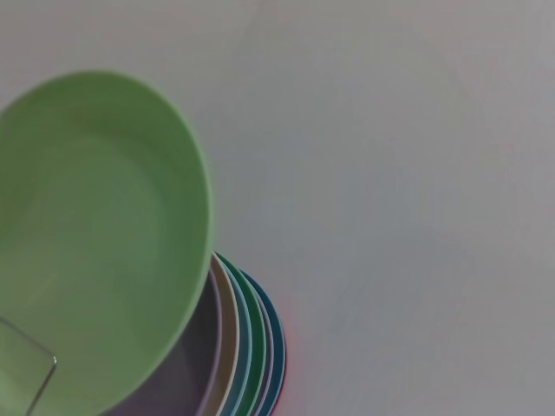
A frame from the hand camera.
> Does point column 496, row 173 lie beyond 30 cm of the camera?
Yes.
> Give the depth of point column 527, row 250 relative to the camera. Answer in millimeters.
487 mm.
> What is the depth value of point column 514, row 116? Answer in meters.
0.521 m.
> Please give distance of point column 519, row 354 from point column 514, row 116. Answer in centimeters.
22.7 cm.
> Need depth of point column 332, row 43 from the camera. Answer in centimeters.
58.6 cm.
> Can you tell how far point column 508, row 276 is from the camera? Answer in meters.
0.484 m.
